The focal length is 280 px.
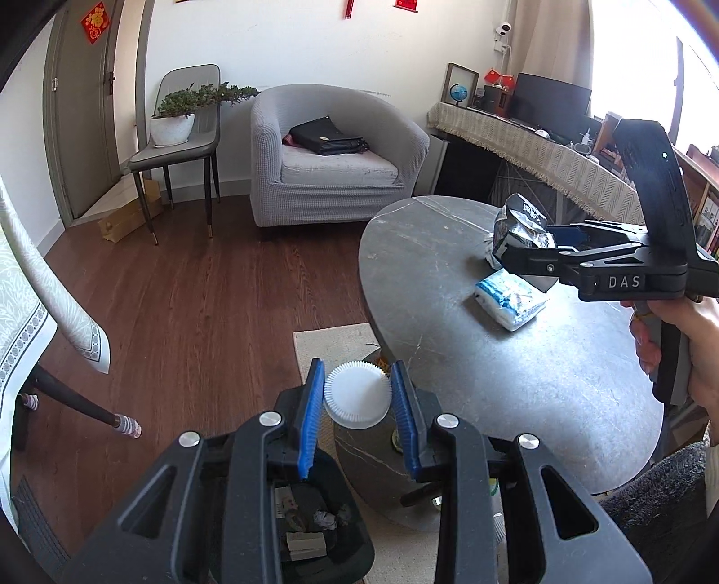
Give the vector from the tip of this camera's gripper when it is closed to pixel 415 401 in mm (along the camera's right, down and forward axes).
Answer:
(20, 1, -42)

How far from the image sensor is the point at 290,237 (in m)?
1.198

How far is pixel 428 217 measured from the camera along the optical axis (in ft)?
1.161

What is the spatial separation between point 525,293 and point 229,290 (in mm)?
916

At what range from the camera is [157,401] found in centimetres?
56.5

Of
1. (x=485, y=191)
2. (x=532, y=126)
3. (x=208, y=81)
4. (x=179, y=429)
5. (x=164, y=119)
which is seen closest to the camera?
(x=179, y=429)

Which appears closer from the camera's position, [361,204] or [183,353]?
[183,353]

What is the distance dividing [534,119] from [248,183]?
5.798 feet

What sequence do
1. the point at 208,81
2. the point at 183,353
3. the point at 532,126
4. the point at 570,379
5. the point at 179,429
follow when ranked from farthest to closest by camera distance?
the point at 532,126
the point at 208,81
the point at 183,353
the point at 179,429
the point at 570,379

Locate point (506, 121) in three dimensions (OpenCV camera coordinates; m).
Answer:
(0.723, -0.857, 0.991)

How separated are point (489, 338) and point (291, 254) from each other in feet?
3.282

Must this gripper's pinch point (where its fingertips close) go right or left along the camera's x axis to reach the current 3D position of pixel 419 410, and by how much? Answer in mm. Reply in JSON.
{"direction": "right", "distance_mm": 21}

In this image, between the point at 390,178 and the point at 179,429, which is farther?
the point at 390,178

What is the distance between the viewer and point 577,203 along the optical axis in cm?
73.3

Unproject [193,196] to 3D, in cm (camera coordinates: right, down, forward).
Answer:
(-98.2, -61.1, 136.9)

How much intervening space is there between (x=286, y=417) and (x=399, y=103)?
5.783 ft

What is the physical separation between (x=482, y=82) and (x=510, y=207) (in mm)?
1874

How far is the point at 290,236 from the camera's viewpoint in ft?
3.948

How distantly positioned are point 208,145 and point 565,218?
1.623 m

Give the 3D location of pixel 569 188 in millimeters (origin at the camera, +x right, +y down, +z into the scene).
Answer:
(801, -412, 751)

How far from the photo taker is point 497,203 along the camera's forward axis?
1.611 meters

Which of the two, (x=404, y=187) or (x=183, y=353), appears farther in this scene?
(x=404, y=187)

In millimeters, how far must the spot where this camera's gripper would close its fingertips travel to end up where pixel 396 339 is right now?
70

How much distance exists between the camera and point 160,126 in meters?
0.774

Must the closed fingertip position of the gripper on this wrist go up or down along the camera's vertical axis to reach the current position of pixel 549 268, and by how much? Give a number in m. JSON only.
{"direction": "up", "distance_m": 0.053}

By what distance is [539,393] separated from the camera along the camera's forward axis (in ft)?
0.562

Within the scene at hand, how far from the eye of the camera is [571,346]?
0.215 metres
